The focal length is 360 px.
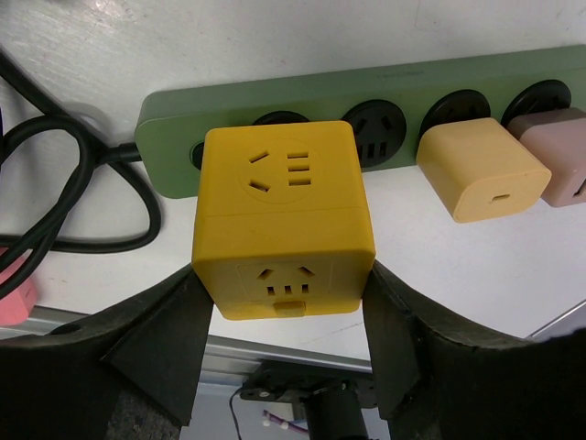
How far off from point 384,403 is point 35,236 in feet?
0.618

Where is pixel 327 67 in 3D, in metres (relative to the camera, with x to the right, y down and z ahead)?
(0.014, -0.076, 0.181)

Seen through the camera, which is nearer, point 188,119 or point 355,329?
point 188,119

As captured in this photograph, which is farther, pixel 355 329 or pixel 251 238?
pixel 355 329

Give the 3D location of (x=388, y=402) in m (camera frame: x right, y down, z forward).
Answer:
(0.025, 0.052, 0.100)

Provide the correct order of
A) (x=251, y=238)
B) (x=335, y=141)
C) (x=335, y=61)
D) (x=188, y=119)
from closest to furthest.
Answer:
(x=251, y=238)
(x=335, y=141)
(x=188, y=119)
(x=335, y=61)

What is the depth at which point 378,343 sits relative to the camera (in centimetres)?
11.1

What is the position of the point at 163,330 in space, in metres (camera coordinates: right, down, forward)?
(-0.035, 0.029, 0.093)

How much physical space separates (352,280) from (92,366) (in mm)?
88

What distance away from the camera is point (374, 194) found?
0.797 feet

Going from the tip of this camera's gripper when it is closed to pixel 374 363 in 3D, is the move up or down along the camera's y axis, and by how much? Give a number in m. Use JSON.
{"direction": "down", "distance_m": 0.031}

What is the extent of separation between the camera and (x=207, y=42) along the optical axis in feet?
0.539

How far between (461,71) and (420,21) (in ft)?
0.104

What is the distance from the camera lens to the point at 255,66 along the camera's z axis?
0.175 m

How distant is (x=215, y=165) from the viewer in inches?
5.09

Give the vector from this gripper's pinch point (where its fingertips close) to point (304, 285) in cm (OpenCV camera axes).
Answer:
(0.7, 0.7, -1.4)

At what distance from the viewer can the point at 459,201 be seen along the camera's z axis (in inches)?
6.10

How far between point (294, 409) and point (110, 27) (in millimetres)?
435

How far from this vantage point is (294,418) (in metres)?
0.449

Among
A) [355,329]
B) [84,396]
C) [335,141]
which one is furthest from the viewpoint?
[355,329]

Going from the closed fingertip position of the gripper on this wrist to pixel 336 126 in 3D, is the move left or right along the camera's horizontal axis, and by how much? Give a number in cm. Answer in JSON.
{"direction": "right", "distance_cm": 2.0}

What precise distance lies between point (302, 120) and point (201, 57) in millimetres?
56

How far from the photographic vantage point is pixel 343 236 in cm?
11.6

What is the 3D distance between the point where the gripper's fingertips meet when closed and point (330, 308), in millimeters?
27

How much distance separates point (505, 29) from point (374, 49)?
0.231ft

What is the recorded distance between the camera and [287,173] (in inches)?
5.02

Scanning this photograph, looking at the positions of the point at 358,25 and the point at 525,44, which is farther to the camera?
the point at 525,44
